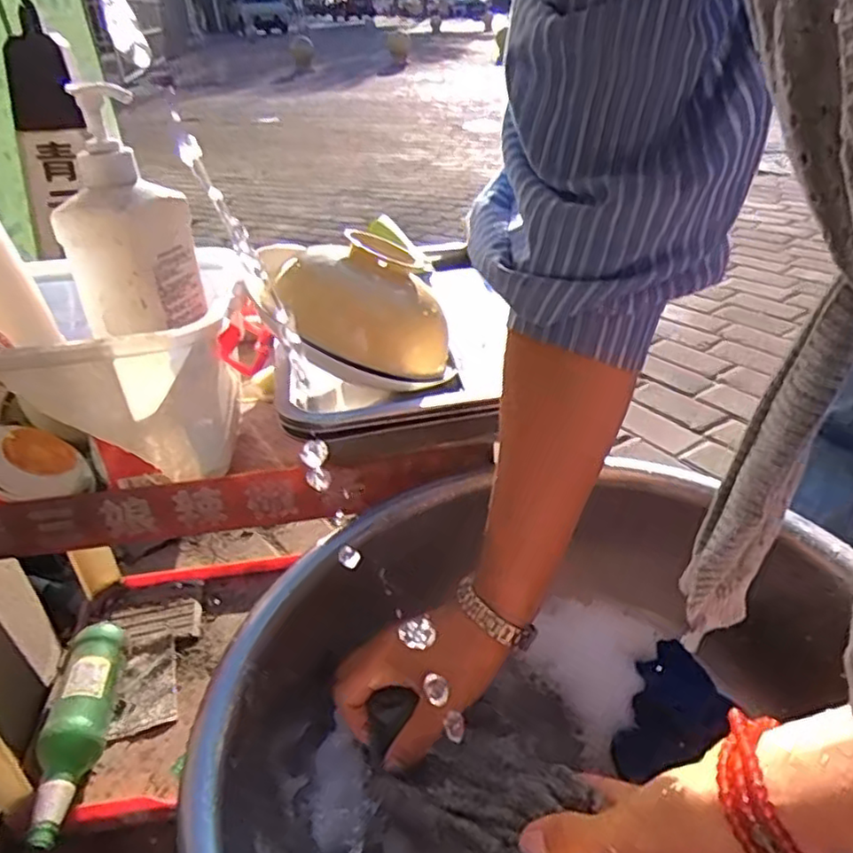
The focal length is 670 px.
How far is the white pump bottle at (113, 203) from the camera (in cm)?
54.2
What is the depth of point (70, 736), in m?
0.757
